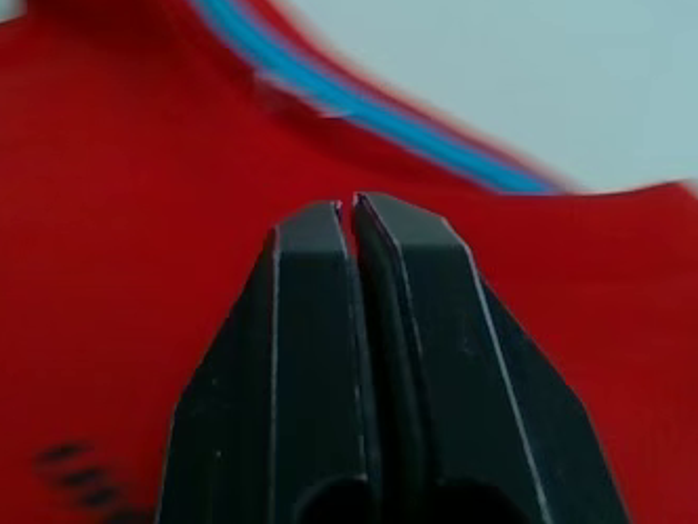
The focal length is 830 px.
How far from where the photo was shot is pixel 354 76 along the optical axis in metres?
0.184

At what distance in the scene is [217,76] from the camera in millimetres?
169

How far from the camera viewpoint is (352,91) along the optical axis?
0.176 metres

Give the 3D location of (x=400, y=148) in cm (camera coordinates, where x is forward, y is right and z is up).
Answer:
(16.1, 1.0, 2.2)

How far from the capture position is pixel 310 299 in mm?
70

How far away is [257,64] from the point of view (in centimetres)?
17.2

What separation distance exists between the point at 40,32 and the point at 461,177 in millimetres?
100

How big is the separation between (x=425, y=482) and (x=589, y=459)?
13mm

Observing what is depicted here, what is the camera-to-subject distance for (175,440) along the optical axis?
0.203ft

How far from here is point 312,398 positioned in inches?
2.42

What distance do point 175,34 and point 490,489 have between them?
0.138m

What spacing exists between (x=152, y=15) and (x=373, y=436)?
13.8 cm

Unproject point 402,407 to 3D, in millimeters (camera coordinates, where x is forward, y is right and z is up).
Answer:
(62, 4, -11)

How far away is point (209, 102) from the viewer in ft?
0.540

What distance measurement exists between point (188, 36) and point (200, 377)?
0.398 ft

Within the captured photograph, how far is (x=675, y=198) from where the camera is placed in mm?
147

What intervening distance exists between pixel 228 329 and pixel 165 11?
12.2cm

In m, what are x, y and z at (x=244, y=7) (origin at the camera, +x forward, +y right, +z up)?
(0.190, -0.025, 0.060)
